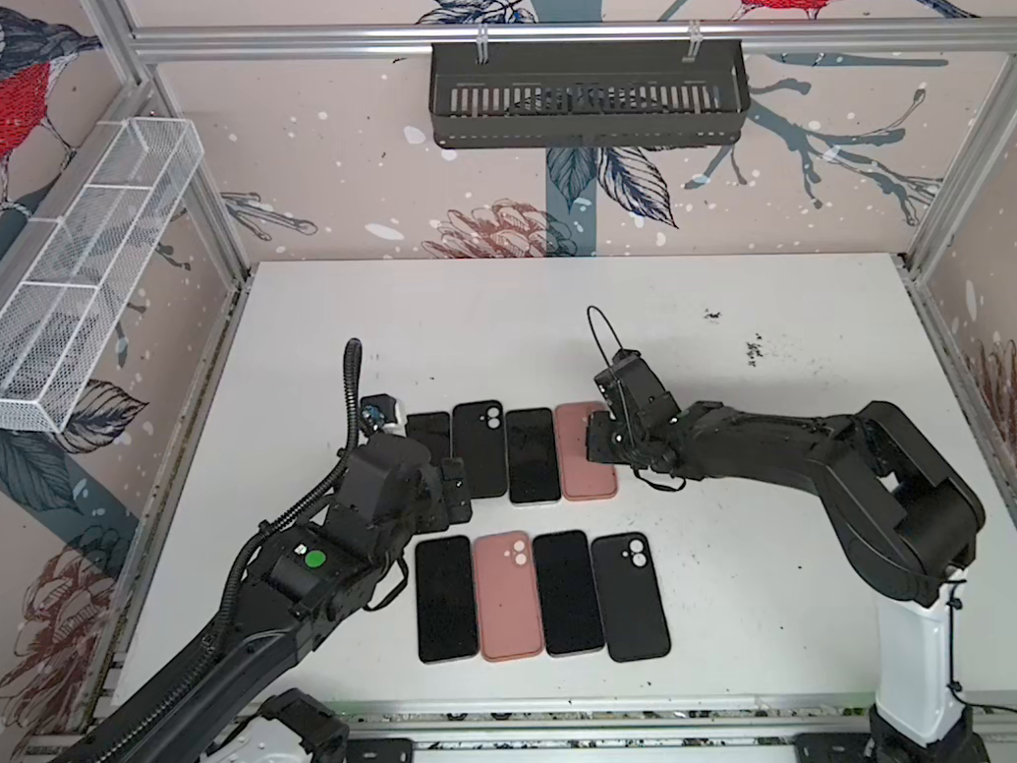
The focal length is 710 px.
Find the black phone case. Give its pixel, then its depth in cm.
(631, 604), 86.3 cm
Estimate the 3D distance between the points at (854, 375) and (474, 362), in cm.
58.5
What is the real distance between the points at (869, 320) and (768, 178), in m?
0.28
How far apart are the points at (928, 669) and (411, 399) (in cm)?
72.0
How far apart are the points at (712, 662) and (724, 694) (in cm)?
3.5
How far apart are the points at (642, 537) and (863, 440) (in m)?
0.40
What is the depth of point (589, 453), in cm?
90.5
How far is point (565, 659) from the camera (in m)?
0.82
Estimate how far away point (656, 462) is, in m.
0.75
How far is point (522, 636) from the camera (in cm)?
83.6
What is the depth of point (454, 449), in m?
1.00
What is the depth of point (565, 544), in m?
0.91
